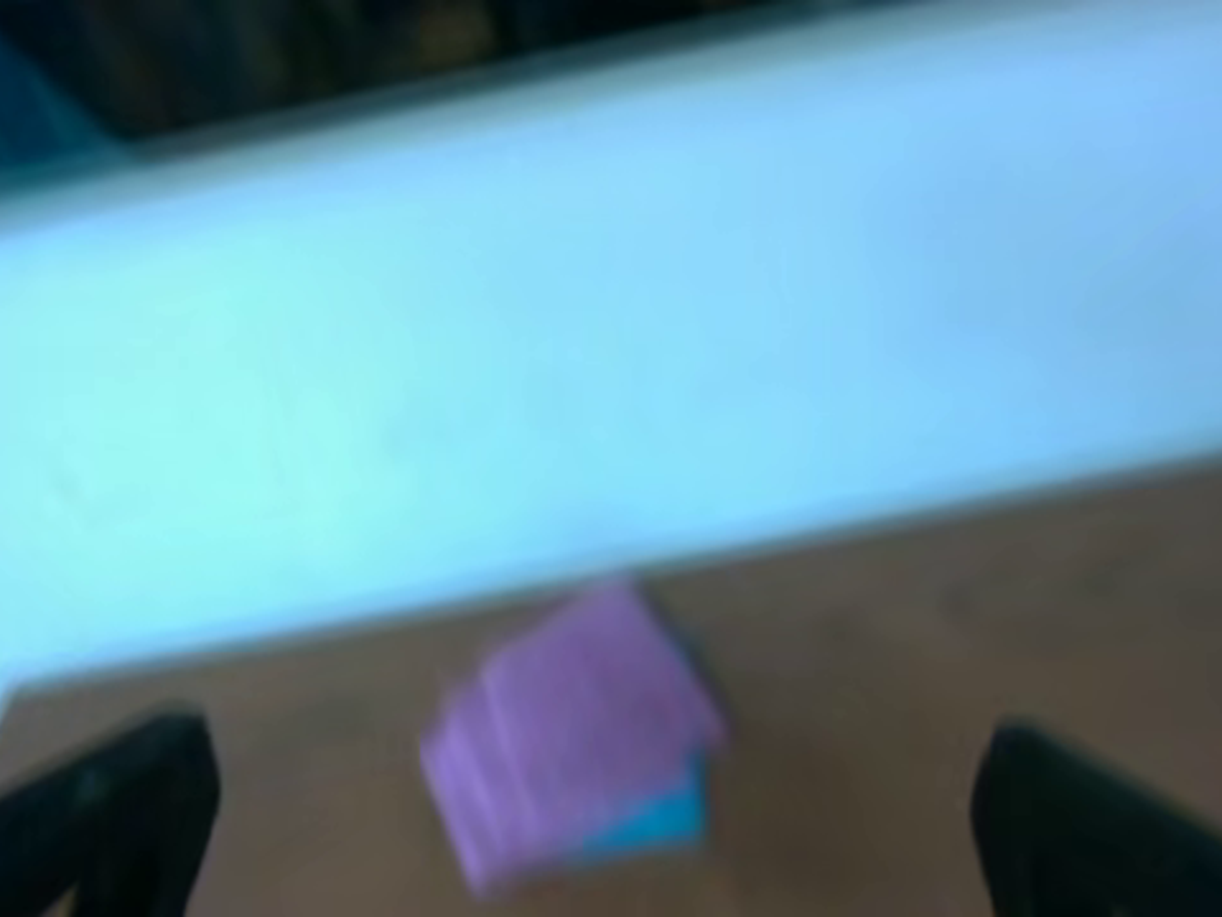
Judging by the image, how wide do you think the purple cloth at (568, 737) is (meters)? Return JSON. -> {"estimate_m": 0.127}
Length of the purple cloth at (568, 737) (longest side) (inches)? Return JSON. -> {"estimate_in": 7.3}
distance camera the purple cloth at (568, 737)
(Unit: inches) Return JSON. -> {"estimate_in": 19.9}
